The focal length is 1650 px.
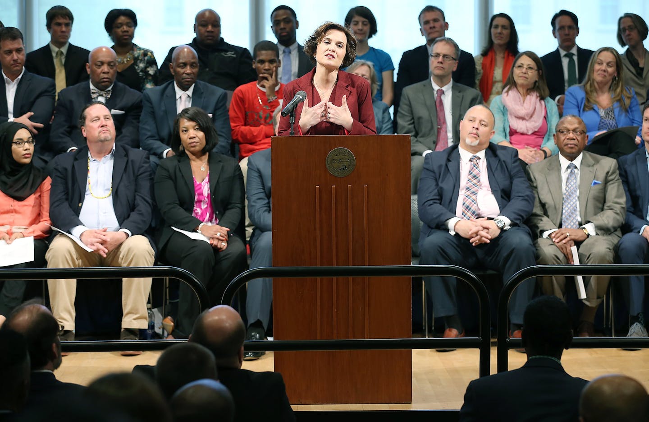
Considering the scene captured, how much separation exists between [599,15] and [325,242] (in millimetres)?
9229

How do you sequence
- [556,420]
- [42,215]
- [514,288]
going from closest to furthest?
[556,420], [514,288], [42,215]

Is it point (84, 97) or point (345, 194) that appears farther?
point (84, 97)

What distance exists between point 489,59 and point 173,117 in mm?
2800

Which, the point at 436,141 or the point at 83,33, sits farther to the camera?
the point at 83,33

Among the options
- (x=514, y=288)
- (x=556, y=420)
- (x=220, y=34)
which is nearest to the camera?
(x=556, y=420)

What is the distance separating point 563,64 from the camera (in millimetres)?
13203

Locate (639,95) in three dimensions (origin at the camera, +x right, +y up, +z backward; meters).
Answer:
(2.38, 0.87, -12.52)

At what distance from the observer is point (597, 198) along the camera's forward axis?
413 inches

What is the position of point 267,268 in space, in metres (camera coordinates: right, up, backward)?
(-0.21, -0.21, -5.93)

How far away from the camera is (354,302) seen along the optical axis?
6676 mm

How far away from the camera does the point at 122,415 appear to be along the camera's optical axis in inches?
89.7

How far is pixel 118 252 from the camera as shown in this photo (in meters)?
9.87

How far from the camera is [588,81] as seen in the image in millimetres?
11789

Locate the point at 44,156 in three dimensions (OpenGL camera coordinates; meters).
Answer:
(-1.93, 0.37, -11.43)

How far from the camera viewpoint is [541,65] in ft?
39.0

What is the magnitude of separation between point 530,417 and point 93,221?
6.22 metres

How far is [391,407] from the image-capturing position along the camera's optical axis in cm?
679

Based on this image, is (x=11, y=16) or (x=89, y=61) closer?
(x=89, y=61)

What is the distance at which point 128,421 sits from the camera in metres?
2.25

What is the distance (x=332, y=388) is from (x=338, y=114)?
1.14m

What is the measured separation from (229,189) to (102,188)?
798 millimetres

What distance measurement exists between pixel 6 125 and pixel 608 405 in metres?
7.33
